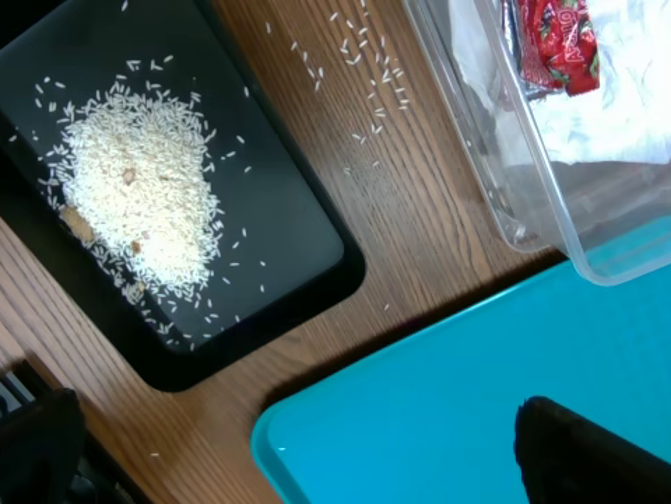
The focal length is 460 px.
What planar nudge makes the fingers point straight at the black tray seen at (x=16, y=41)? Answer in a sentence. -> In the wrist camera view, aligning the jaws with the black tray seen at (x=16, y=41) takes a move of 0.187 metres to the left and 0.067 metres up.
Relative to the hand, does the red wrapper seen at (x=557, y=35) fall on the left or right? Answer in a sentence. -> The red wrapper seen at (x=557, y=35) is positioned to the gripper's right.
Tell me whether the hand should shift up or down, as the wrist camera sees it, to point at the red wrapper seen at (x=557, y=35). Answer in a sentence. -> In this camera frame, the fingers aim at the red wrapper seen at (x=557, y=35) once they move up.
